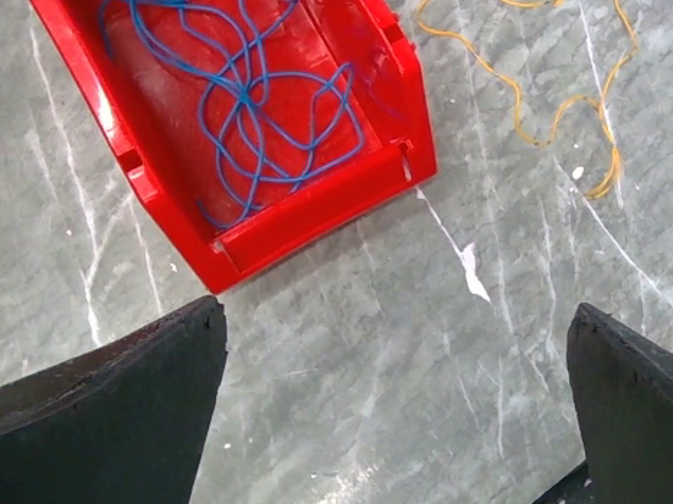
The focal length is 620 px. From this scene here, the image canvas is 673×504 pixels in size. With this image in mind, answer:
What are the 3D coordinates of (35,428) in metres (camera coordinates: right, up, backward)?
(-0.036, -0.022, -0.082)

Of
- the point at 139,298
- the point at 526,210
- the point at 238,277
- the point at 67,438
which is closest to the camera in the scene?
the point at 67,438

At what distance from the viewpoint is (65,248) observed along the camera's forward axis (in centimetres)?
31.1

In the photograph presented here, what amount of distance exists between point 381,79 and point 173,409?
19.2cm

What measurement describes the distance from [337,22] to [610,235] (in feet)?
0.618

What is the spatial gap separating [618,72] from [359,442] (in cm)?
25.4

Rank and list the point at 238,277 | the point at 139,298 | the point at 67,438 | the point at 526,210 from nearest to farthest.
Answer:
the point at 67,438, the point at 238,277, the point at 139,298, the point at 526,210

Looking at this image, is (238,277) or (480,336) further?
(480,336)

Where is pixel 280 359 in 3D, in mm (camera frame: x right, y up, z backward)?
(-26, -53, -316)

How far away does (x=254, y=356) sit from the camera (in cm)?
31.5

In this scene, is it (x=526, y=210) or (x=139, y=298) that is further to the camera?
(x=526, y=210)

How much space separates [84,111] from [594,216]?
10.66 inches

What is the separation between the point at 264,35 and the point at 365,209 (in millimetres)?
106

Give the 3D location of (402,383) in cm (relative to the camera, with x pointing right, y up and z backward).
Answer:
(3.5, -6.8, -32.0)

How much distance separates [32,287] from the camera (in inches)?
12.15

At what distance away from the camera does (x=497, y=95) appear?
0.336 meters

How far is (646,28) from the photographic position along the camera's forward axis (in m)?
0.347

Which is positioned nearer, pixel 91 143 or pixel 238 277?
pixel 238 277

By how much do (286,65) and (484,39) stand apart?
111mm

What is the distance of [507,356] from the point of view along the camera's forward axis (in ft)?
1.069

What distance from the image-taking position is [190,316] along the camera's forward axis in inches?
5.21

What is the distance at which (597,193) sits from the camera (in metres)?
0.337

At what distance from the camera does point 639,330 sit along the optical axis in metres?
0.334
